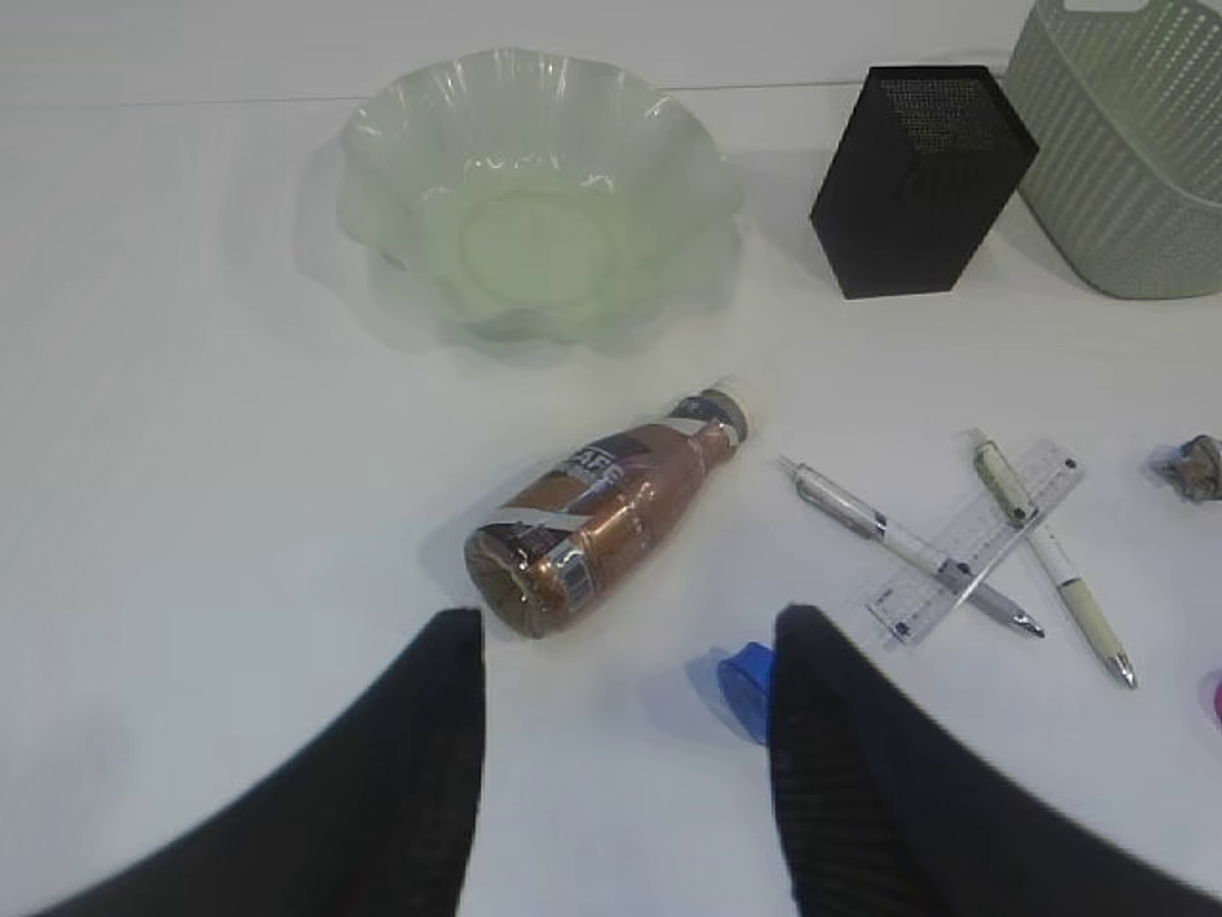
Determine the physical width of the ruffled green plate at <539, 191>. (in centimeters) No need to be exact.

I'd put it at 21 centimeters.

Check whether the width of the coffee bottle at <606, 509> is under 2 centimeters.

no

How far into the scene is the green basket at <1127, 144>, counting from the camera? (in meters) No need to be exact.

0.54 meters or so.

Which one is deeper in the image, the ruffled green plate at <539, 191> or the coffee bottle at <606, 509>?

The ruffled green plate lies farther out.

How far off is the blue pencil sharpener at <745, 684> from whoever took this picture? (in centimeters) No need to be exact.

The blue pencil sharpener at <745, 684> sits about 39 centimeters away.

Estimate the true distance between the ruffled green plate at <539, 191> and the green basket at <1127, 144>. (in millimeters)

Estimated: 338 millimeters.

